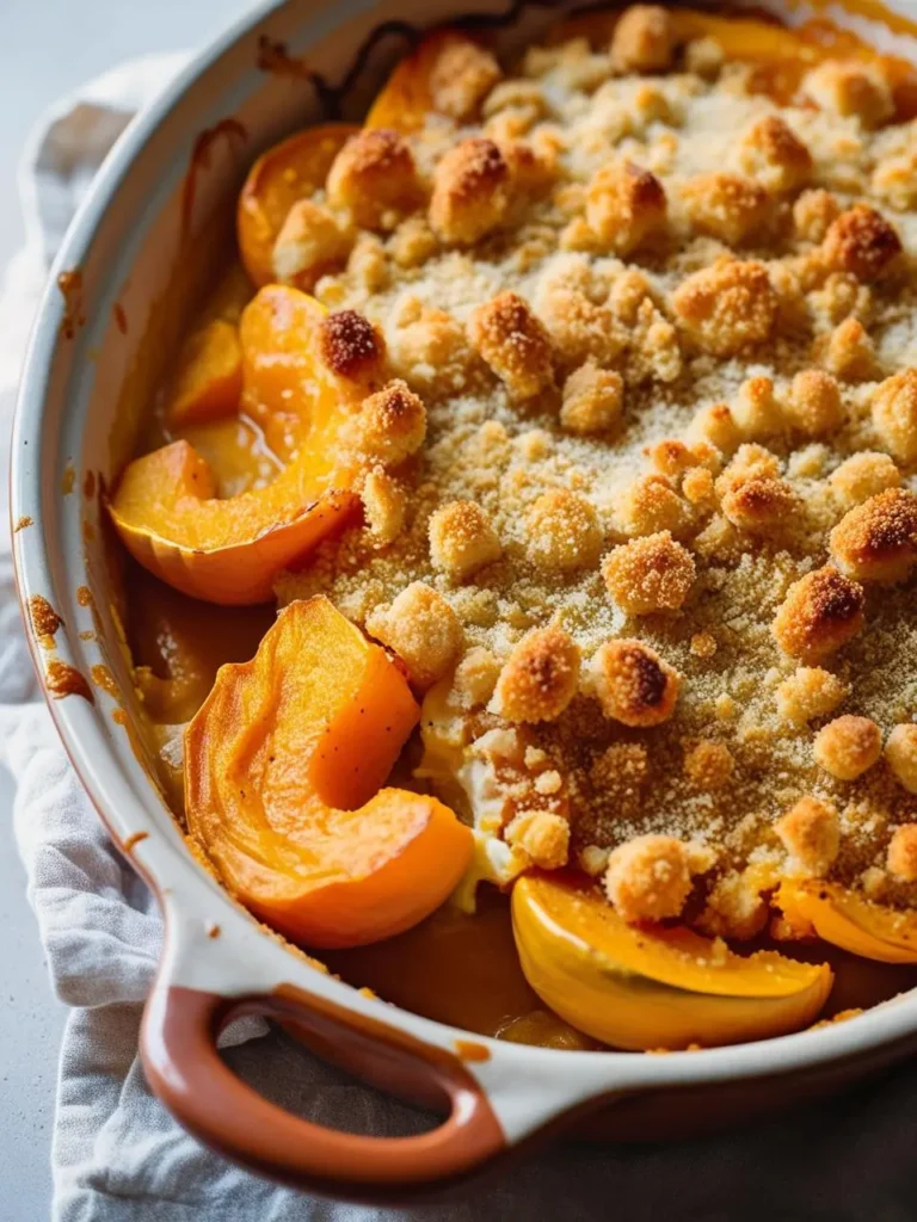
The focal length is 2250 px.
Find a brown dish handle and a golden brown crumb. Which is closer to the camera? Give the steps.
Brown dish handle: at (295, 1135), depth ≈ 44.4 cm
Golden brown crumb: at (512, 345), depth ≈ 55.7 cm
Comparison: 44.4 < 55.7
Closer to the camera: brown dish handle
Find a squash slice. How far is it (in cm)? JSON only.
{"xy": [317, 785], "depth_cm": 50.4}
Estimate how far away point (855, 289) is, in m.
0.582
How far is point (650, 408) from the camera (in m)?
0.567
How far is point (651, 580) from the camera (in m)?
0.518
